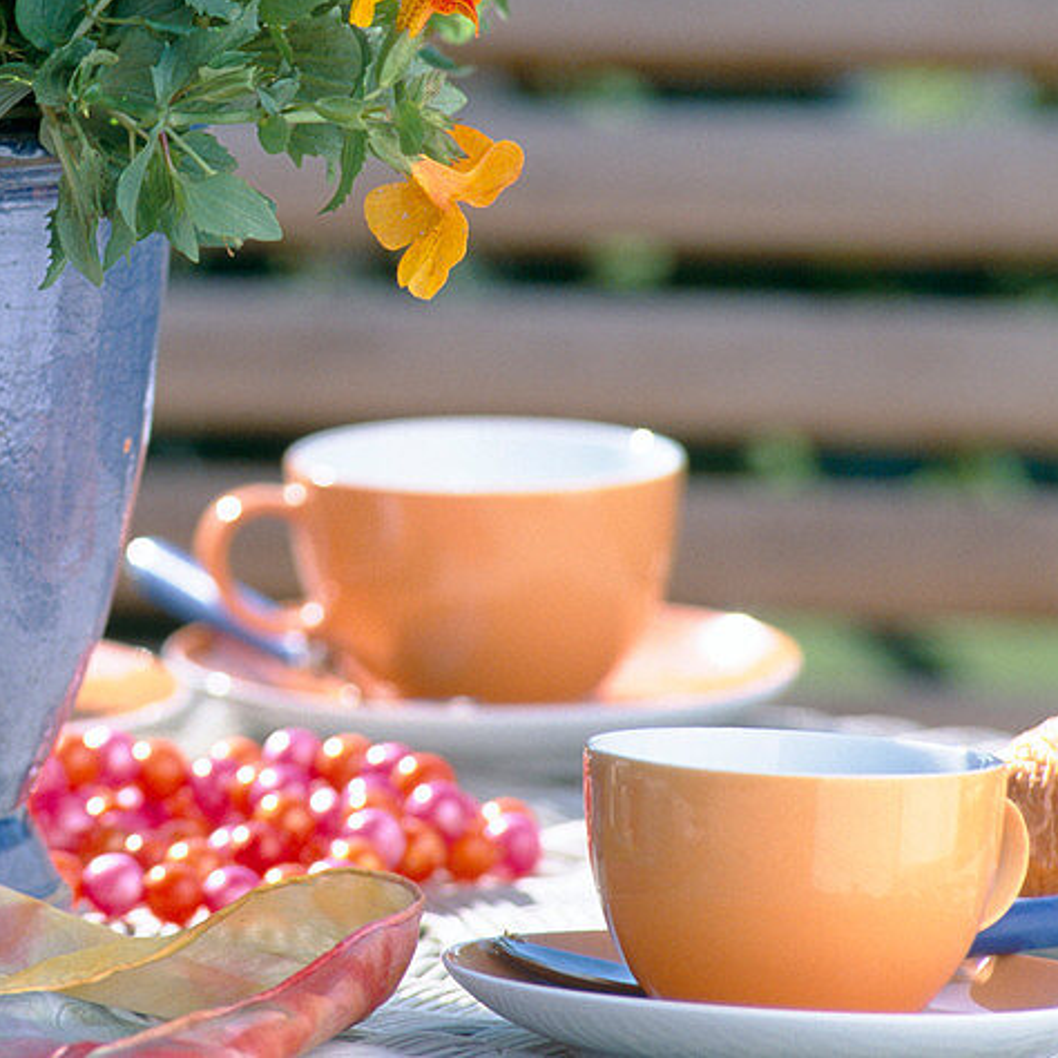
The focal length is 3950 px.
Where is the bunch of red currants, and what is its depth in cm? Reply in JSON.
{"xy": [262, 820], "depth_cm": 95.6}
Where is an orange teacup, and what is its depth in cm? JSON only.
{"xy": [469, 550], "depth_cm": 103.0}
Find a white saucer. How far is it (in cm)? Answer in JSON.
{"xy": [514, 733], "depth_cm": 101.9}
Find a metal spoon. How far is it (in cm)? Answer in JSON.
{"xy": [994, 940], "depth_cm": 82.0}
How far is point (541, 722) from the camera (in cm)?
101.7
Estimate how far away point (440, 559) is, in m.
1.03
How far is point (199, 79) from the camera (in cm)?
81.2
